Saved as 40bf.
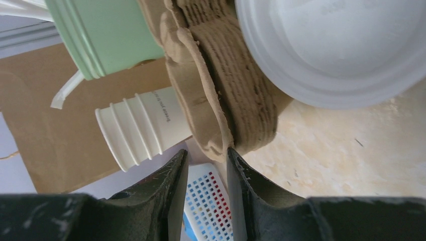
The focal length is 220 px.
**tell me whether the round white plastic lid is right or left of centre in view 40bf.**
right

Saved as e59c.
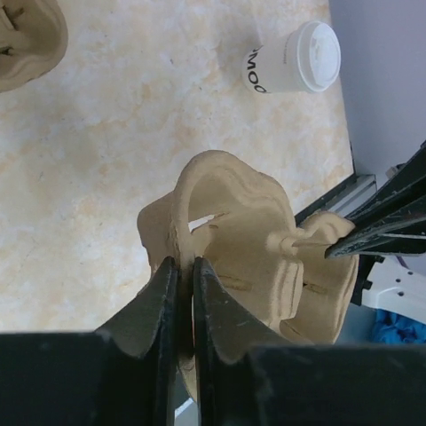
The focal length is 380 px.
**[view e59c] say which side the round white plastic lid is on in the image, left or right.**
right

